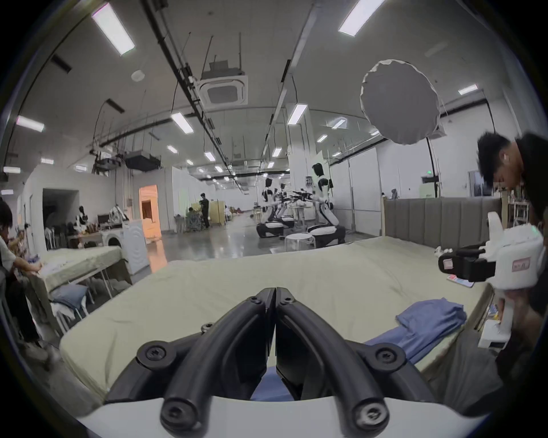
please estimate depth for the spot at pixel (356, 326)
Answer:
Relative to the camera, the spot at pixel (356, 326) sits at a depth of 36.8 centimeters.
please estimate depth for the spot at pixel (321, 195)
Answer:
Relative to the camera, the spot at pixel (321, 195) sits at a depth of 279.6 centimeters.
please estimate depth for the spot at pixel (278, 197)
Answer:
Relative to the camera, the spot at pixel (278, 197) sits at a depth of 456.4 centimeters.
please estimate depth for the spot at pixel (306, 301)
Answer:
Relative to the camera, the spot at pixel (306, 301) sits at a depth of 55.1 centimeters.
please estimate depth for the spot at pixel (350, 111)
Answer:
Relative to the camera, the spot at pixel (350, 111) sits at a depth of 613.1 centimeters.
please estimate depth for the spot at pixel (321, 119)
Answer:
Relative to the camera, the spot at pixel (321, 119) sits at a depth of 697.7 centimeters.
